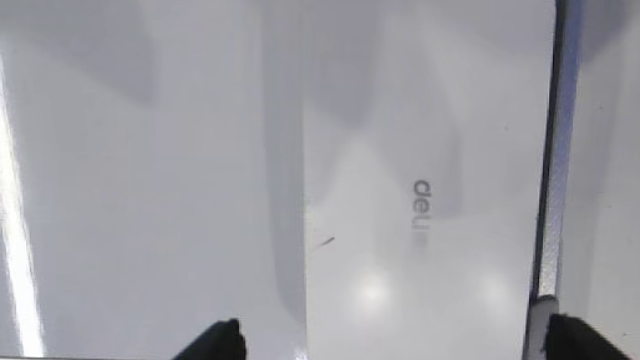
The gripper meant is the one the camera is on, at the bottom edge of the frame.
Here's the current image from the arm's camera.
how far is the eraser @ (x=425, y=183) off the gripper centerline, left or right? Reply in plain English.
The lateral shift required before the jaws line up with the eraser @ (x=425, y=183) is 1.0 centimeters to the right.

What's the forward offset of the eraser @ (x=425, y=183) from the fingertips along the tool axis? Reply in plain English.
For the fingertips to be even with the eraser @ (x=425, y=183), the arm must advance 4.8 centimeters.

Is the eraser @ (x=425, y=183) higher or lower than the gripper's aim point in the wrist camera, and by what distance? Reply in plain English.
In the wrist camera image, the vertical offset of the eraser @ (x=425, y=183) from the gripper's pointing line is 1.9 centimeters up.

